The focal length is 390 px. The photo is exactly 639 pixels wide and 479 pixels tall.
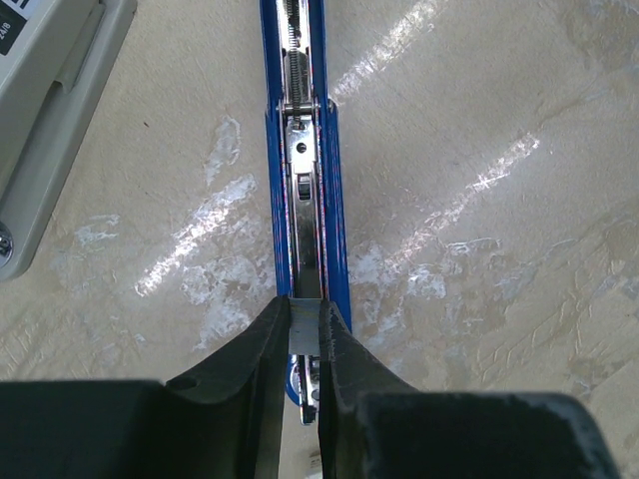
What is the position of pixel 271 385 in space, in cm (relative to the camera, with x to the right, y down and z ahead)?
(-1.2, 3.2, 8.6)

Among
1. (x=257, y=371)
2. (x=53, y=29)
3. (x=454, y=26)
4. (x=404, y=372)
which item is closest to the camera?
(x=257, y=371)

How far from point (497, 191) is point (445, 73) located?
0.195 ft

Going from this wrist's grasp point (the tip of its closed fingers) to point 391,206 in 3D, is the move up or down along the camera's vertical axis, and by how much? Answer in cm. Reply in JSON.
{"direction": "up", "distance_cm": 4.2}

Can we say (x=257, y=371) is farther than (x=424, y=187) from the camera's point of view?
No

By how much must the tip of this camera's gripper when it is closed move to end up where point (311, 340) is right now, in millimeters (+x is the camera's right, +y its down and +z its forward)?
(2, 13, 1)

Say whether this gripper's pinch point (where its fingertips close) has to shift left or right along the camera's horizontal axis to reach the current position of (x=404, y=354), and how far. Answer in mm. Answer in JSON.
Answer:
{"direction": "right", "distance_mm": 49}

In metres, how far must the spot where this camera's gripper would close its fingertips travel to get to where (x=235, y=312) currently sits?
0.063

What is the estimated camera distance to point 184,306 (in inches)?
7.74

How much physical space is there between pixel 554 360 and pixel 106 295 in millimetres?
233

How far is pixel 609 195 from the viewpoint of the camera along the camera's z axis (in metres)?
0.184

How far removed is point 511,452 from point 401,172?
162mm

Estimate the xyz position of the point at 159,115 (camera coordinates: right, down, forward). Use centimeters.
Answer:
(-7.7, -5.9, 17.8)

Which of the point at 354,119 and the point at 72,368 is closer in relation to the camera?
the point at 354,119

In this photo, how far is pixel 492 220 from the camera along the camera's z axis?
0.613 feet

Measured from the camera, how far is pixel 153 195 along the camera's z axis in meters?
0.186

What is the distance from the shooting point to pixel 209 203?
18.6cm

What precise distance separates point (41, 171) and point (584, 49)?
0.251 metres

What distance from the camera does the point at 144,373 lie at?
204 mm

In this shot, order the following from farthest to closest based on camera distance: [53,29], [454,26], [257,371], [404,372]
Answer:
[404,372]
[454,26]
[53,29]
[257,371]

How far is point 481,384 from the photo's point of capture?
0.204m

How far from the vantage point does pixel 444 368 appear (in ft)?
0.664

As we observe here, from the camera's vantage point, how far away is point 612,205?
18.5 cm

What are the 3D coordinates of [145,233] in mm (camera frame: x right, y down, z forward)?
(-88, -5, 189)

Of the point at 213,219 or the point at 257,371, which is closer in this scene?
the point at 257,371

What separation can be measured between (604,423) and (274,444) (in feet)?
0.672

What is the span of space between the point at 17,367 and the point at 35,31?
0.551 feet
